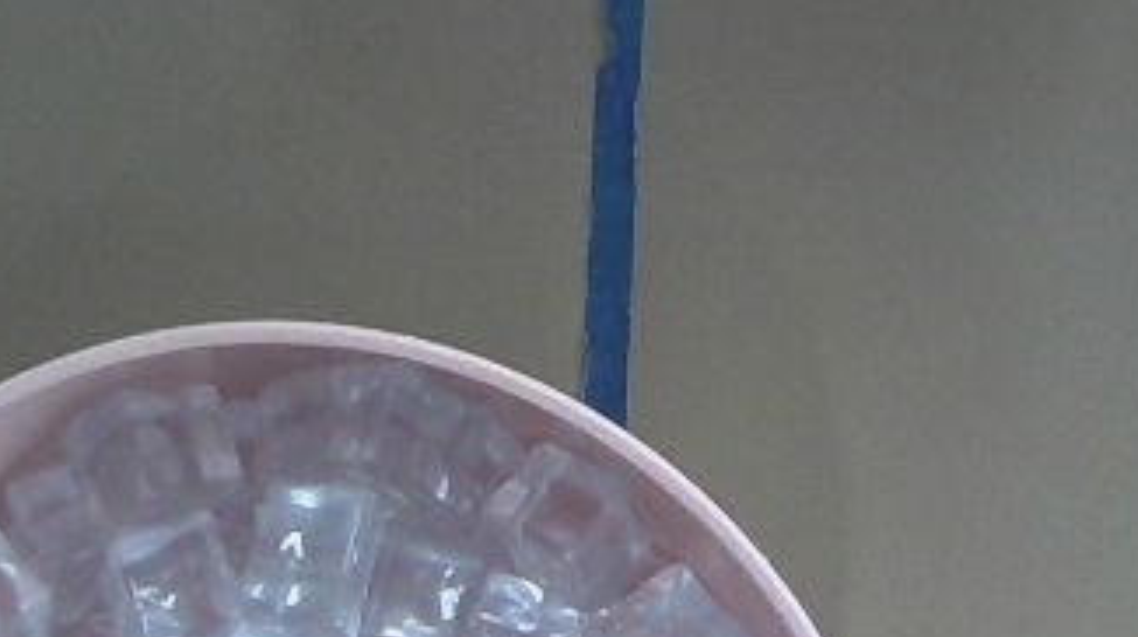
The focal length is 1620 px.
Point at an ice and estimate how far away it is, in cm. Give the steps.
Location: (565, 523)
Edge pixels: (501, 484), (639, 567)
Span in pixels = sqrt((639 - 501)**2 + (567 - 484)**2) = 161 px
Physical span ~ 3.1 cm
Depth = focal length * physical span / span in pixels = 1620 * 3.1 / 161 = 31.2 cm
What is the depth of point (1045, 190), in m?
0.35
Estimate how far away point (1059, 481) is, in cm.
34.7
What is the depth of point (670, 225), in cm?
35.5
